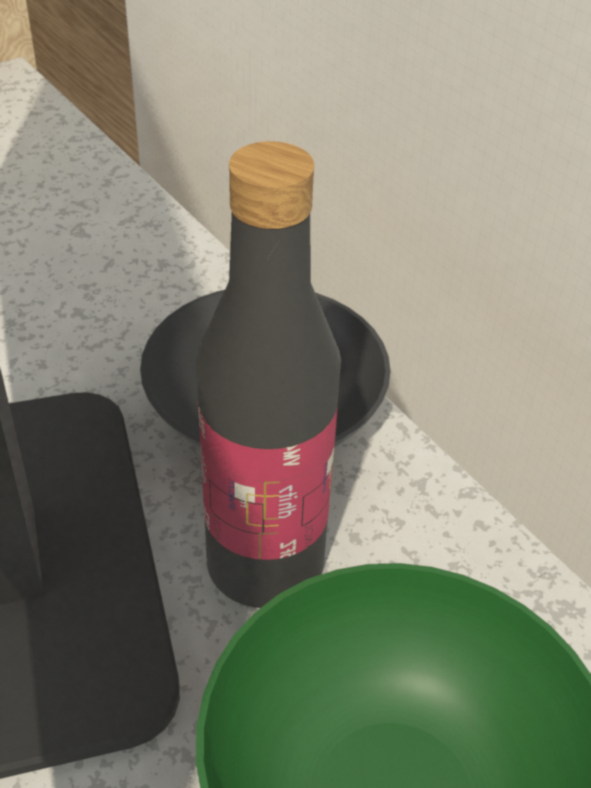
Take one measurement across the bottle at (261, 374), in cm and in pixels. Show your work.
Physical span ≈ 5.8 cm
Opposite edges: (197, 377), (340, 371)
Span in pixels = √((340 − 197)² + (377 − 371)²) = 143 px
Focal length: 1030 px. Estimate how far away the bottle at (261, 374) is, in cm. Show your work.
Distance = focal length × physical span ÷ span in pixels = 1030 × 5.8 ÷ 143 = 41.8 cm
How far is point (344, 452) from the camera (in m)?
0.578
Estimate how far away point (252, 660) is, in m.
0.439
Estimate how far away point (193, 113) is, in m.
0.924
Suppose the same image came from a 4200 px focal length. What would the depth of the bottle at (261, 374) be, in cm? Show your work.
Distance = focal length × physical span ÷ span in pixels = 4200 × 5.8 ÷ 143 = 170.3 cm
